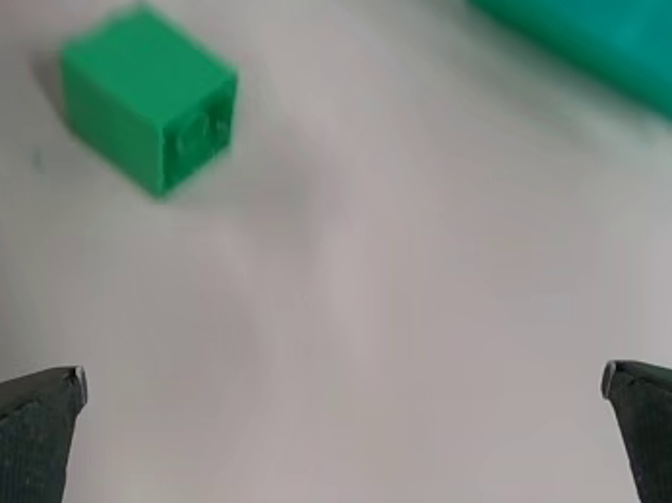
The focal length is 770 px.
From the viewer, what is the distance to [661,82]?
0.870 ft

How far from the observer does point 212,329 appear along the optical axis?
0.204 metres

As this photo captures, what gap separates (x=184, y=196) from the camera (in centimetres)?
22.6

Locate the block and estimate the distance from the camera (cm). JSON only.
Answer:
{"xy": [152, 97], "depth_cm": 20.4}

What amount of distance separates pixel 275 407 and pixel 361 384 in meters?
0.024

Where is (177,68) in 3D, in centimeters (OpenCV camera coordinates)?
(-4.3, -4.9, 21.2)

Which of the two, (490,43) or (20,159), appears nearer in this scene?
(20,159)

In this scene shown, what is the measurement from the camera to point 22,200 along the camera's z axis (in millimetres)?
213

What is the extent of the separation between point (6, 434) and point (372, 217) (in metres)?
0.168

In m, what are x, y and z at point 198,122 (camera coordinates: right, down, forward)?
(-0.038, -0.035, 0.215)

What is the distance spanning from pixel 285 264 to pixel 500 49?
129 mm

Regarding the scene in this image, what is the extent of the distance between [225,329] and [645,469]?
13.1 centimetres

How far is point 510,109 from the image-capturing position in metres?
0.275

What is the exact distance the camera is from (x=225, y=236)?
221 millimetres

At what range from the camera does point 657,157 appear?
278 millimetres

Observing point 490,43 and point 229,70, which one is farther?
point 490,43

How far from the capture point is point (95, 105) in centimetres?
21.0
